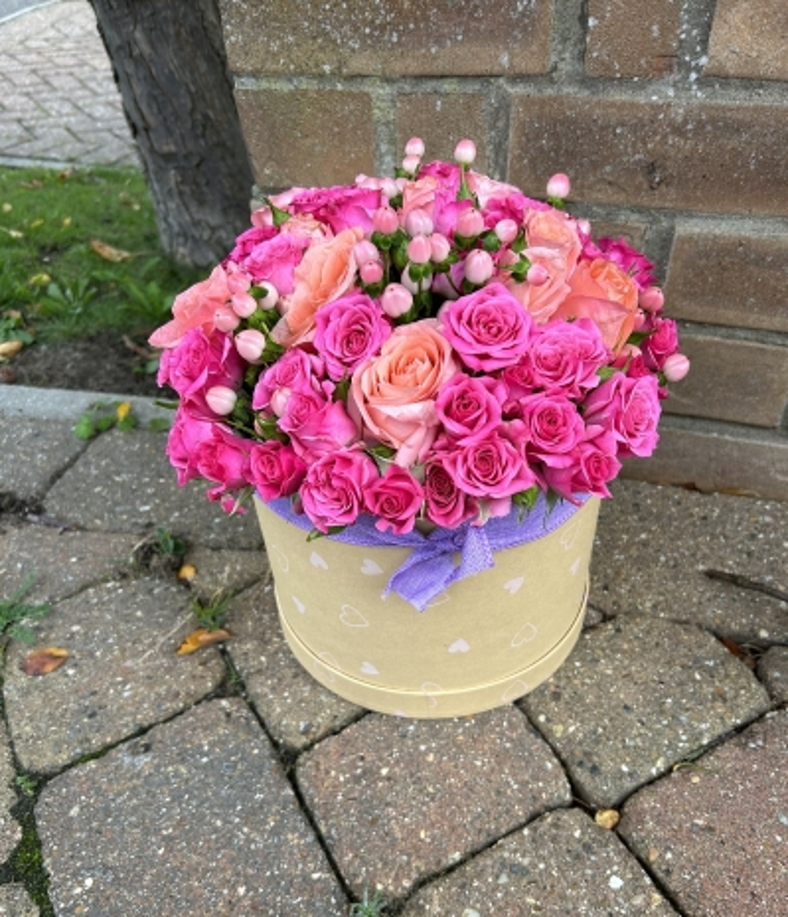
Distance of the peach rose at 403,390 from the lens?
~69.3 centimetres
distance from camera to the flower arrangement?
~70.3 centimetres
Find the distance between the peach rose at 403,390 and the red brick at 307,135.
~32.4 centimetres
Of the red brick at 307,135 and the round flower box, which sits deeper in the scene?
the red brick
